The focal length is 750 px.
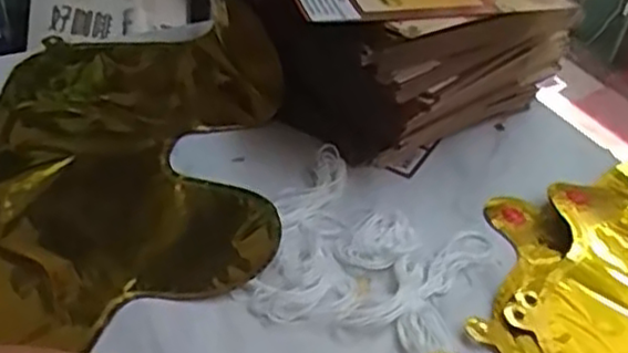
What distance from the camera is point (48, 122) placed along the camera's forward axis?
0.489 metres

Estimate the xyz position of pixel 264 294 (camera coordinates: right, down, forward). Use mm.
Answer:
(-26, 61, 384)

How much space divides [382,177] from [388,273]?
0.297ft

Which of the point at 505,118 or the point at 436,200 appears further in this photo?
the point at 505,118

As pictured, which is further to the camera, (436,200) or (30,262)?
(436,200)

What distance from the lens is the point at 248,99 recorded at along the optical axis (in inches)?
20.46

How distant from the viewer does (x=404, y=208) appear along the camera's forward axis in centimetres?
45.2

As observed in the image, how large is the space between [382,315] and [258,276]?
2.67 inches

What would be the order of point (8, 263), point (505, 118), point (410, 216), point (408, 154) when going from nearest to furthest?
1. point (8, 263)
2. point (410, 216)
3. point (408, 154)
4. point (505, 118)

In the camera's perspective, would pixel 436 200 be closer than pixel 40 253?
No

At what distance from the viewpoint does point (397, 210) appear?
448mm

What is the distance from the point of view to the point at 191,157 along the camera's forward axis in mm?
475

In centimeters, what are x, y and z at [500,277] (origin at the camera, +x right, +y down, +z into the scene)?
(10.4, 5.7, 42.6)

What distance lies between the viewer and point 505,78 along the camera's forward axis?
498 millimetres

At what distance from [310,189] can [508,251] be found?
122 millimetres

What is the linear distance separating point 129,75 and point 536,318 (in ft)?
1.066

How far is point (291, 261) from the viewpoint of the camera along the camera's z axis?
401 mm

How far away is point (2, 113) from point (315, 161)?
207 millimetres

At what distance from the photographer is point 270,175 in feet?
1.524

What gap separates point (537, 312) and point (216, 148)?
215mm

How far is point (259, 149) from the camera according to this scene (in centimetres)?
48.6

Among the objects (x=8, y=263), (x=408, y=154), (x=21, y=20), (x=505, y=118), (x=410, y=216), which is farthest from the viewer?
(x=21, y=20)

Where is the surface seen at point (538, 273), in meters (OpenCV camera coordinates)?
(0.127, 0.055, 0.431)
